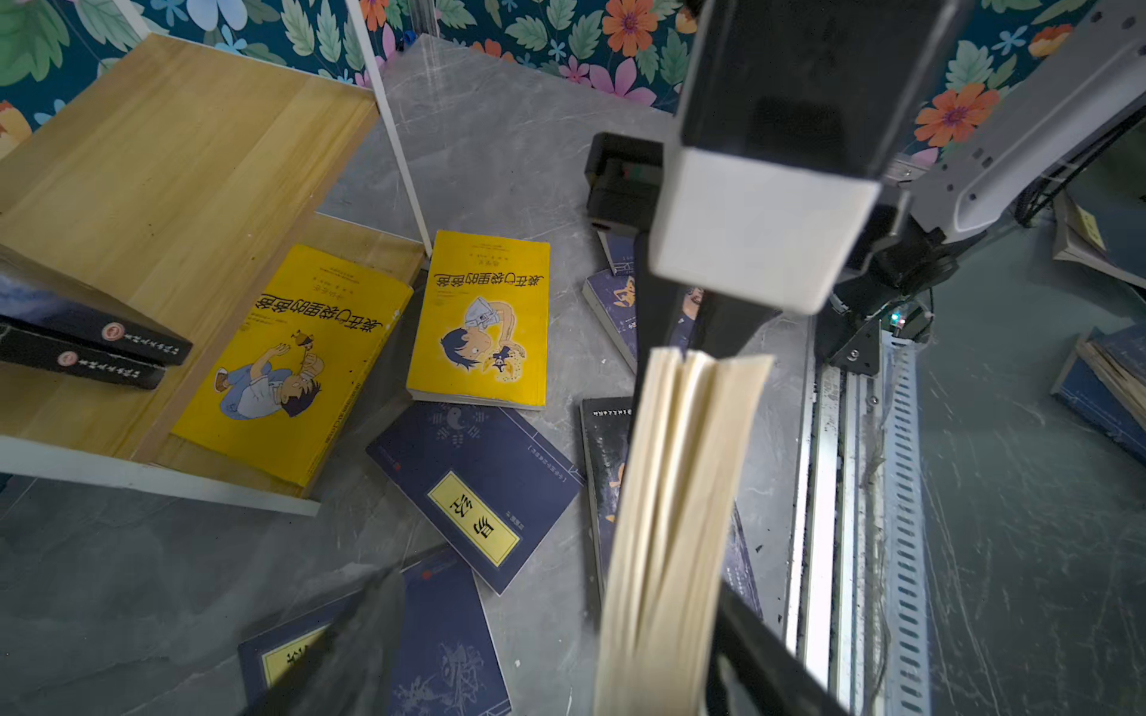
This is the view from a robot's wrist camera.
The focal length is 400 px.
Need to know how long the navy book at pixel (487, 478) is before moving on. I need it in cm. About 18.1 centimetres.
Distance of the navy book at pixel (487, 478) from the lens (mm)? About 395 millimetres.
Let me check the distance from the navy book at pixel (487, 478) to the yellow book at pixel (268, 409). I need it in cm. About 20.7 centimetres.
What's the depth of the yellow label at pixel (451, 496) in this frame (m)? About 0.381 metres.
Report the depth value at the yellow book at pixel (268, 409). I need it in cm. About 36.5 centimetres.
